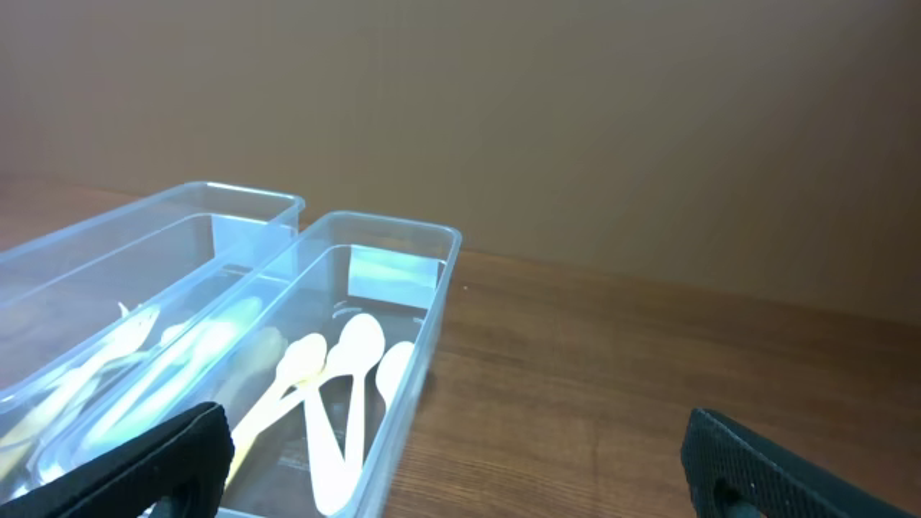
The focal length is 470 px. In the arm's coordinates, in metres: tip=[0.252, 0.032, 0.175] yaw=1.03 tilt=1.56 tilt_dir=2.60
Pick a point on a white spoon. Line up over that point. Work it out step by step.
White spoon: pixel (395, 354)
Spot straight below the gripper: below the image
Gap right in the image ~ -0.033 m
Gap up in the image ~ 0.245 m
Image right, in the arm's axes = (cos(yaw), sin(yaw)) = (cos(1.03), sin(1.03)) = (0.515, 0.857)
Image up, in the arm's axes = (-sin(yaw), cos(yaw)) = (-0.857, 0.515)
Move = gap right * image right + gap up * image up = -0.033 * (0.515, 0.857) + 0.245 * (-0.857, 0.515) = (-0.227, 0.098) m
New position = tip + move = (0.252, 0.032) + (-0.227, 0.098) = (0.025, 0.130) m
Length of the move = sqrt((-0.227)**2 + 0.098**2) = 0.247 m
Lined up before moving (within 0.02 m)? 0.247 >= 0.02, so no
